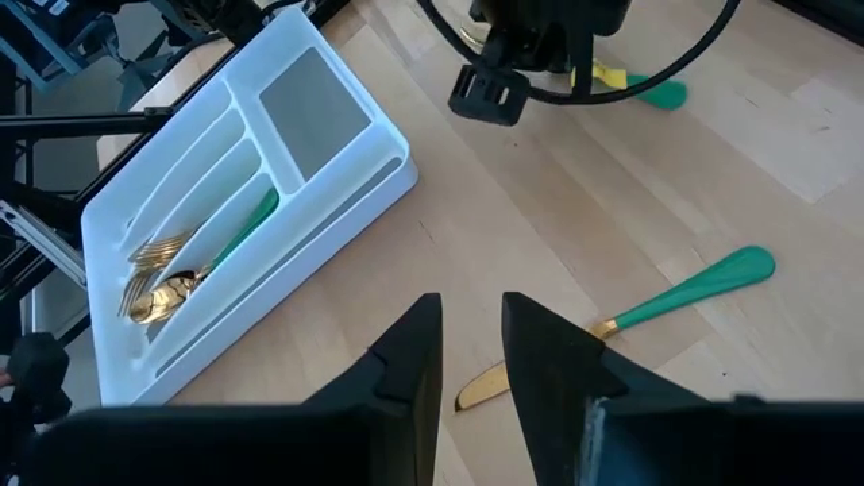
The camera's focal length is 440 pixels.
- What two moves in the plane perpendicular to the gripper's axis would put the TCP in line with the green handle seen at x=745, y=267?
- right by 19 cm / down by 6 cm
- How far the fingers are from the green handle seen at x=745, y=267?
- around 25 cm
